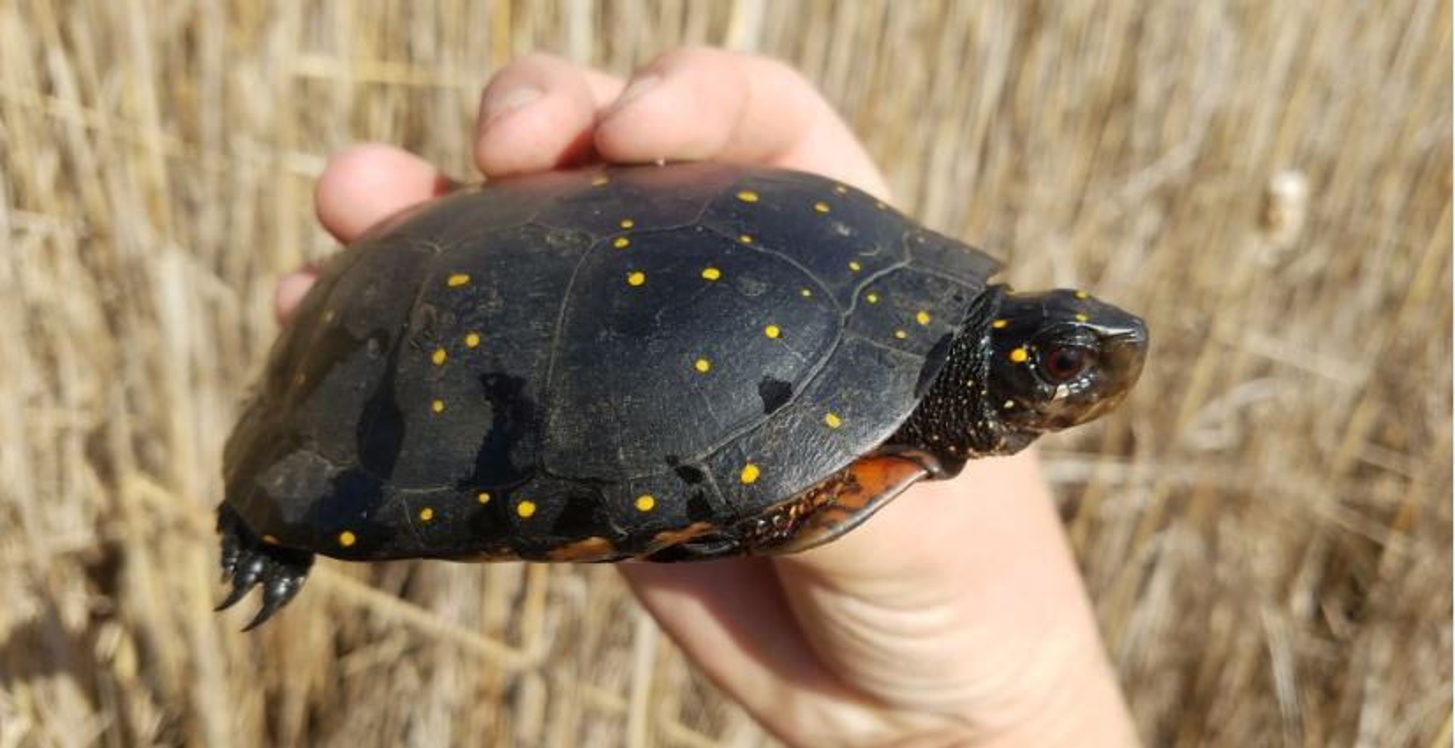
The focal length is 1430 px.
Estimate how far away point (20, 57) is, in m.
0.24
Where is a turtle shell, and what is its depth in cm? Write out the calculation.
Location: (596, 365)
Endpoints: (226, 454), (992, 270)
Apparent span = sqrt((992 - 226)^2 + (454 - 270)^2) = 788 px
True span: about 10.7 cm
Depth = focal length * true span / apparent span = 1430 * 10.7 / 788 = 19.4 cm
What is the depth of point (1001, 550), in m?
0.24
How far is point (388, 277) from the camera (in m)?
0.21
